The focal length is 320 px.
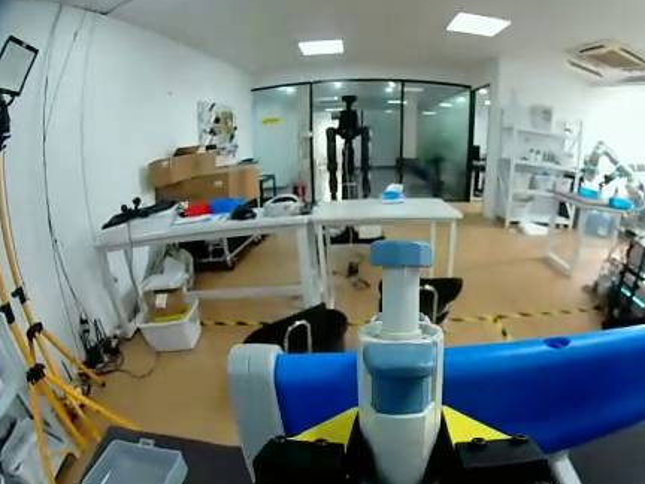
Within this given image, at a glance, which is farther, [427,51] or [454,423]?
[427,51]

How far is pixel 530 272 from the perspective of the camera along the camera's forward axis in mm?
2457

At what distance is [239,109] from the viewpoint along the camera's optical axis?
497.8 centimetres

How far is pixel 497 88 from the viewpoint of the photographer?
144.17 inches

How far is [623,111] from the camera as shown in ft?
10.187

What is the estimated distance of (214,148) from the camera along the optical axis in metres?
4.154

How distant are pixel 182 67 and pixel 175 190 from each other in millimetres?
1605

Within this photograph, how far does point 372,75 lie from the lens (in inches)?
200.16

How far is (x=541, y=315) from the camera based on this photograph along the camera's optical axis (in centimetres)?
177.6

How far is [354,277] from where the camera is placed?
2.696 metres

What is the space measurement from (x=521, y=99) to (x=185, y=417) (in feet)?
16.608

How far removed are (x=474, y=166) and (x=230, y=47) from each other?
453.9 centimetres

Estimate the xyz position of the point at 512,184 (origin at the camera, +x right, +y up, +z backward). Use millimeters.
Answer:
(2488, 866, -3677)

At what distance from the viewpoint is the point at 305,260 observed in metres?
1.717

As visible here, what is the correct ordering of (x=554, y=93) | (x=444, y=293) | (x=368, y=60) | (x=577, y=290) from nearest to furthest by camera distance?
(x=444, y=293)
(x=577, y=290)
(x=554, y=93)
(x=368, y=60)

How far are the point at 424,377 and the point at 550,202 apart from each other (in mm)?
4783

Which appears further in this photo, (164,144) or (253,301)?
(164,144)

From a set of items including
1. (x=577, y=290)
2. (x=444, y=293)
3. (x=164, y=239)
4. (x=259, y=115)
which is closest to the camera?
(x=444, y=293)

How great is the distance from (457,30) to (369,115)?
2567 millimetres

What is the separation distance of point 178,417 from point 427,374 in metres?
1.679

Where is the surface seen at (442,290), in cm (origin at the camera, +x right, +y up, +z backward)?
(43.2, -17.2, -107.8)

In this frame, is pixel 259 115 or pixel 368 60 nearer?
pixel 368 60

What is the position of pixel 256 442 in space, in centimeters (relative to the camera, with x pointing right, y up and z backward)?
(-3.4, -8.6, -11.9)
